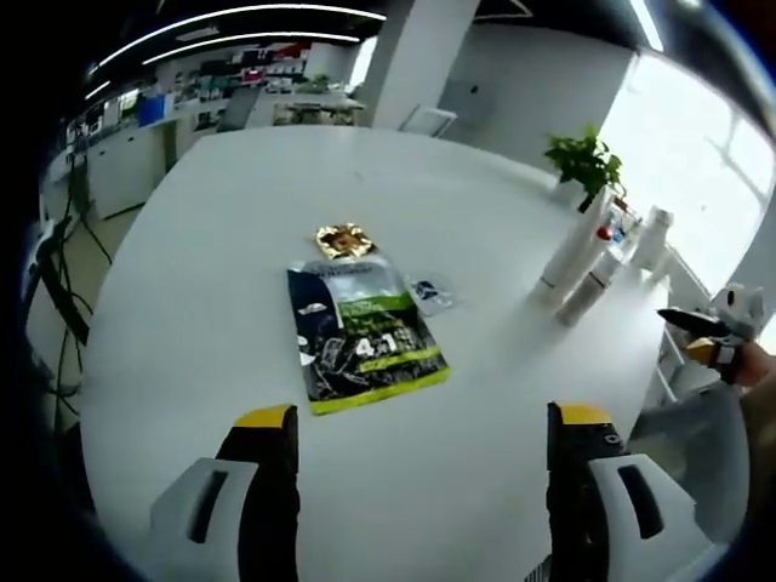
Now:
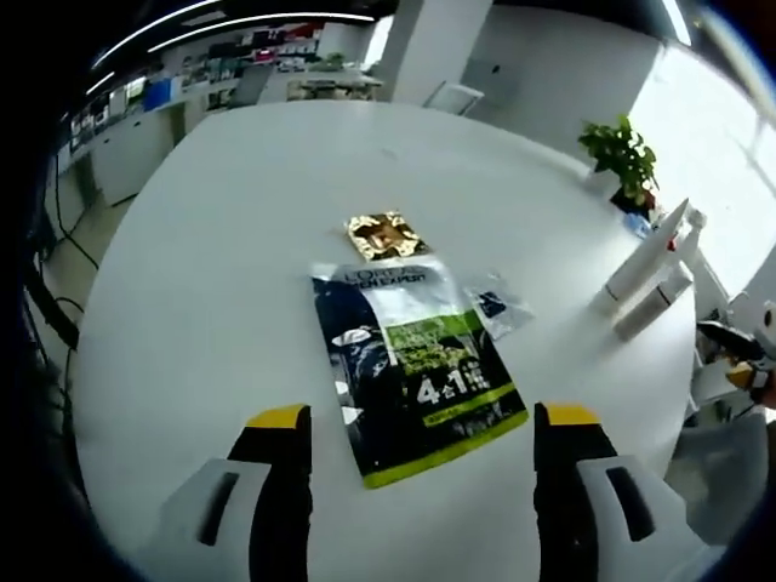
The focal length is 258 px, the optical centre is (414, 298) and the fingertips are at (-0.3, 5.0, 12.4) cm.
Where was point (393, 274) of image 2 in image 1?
[347, 268]
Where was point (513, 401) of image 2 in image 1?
[438, 362]
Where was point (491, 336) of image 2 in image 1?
[423, 313]
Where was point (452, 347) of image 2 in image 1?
[387, 318]
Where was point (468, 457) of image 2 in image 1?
[395, 399]
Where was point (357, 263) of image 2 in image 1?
[321, 260]
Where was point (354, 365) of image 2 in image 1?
[312, 326]
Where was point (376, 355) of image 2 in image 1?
[328, 321]
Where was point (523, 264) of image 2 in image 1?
[468, 266]
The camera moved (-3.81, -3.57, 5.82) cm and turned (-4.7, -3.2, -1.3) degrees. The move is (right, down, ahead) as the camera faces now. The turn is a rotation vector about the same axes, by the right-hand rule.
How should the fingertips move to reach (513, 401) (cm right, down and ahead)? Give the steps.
In image 1: (438, 362)
Lens distortion: too large to triangulate
Estimated depth ≈ 16.2 cm
Right of the camera ≈ 7.0 cm
Down from the camera ≈ 7.3 cm
From the fingertips = (right, down, depth) - fingertips = (7.0, 7.3, 16.2) - (-0.3, 5.0, 12.4) = (7.3, 2.3, 3.8) cm
Would the fingertips close on that exact spot? no
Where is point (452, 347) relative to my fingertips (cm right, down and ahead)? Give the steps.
In image 1: (387, 318)
Lens distortion: small
Without the rotation = (387, 318) rotated by (4.7, 3.2, 1.3) degrees = (401, 296)
Shift in x = 401 - 452 = -51 px
Pixels from centre = 401 - 414 = -13 px
Depth = (focal length · move right - pixels from centre · move ahead) / shift = (258 · (-3.81) - (-13) · 5.82) / (-51) = (-982.98 - (-75.66)) / (-51) = -907.32 / (-51) = 17.8 cm
Right of the camera = (x - centre x) · depth / focal length = (452 - 414) · 17.8 / 258 = 2.6 cm
Down from the camera = (y - centre y) · depth / focal length = (347 - 298) · 17.8 / 258 = 3.4 cm
From the fingertips = (right, down, depth) - fingertips = (2.6, 3.4, 17.8) - (-0.3, 5.0, 12.4) = (2.9, -1.6, 5.4) cm
Would the fingertips close on that exact spot? no
